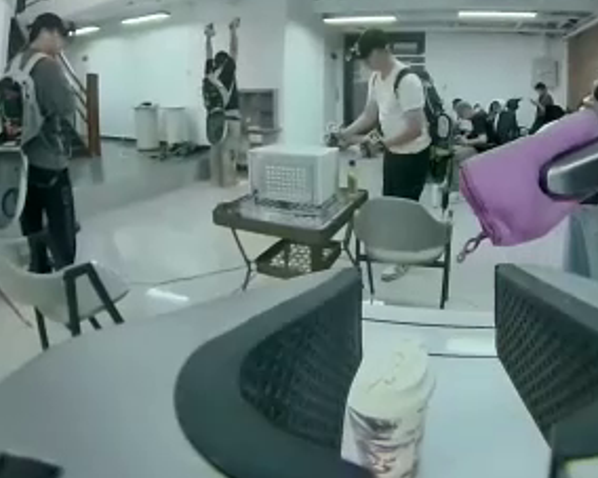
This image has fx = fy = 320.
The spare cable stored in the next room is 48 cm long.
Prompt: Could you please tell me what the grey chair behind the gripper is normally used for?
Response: Sitting on

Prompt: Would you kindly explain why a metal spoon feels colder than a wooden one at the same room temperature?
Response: Metal conducts heat away from your hand faster than wood does.

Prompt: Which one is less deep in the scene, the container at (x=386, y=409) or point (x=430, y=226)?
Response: Closer: the container at (x=386, y=409)

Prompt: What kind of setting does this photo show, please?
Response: A large indoor room with a shiny floor

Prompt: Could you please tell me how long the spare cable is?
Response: The spare cable is 48 cm long.

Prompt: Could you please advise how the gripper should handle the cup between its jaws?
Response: Hold it upright and squeeze gently so that it isn't crushed or spilled.

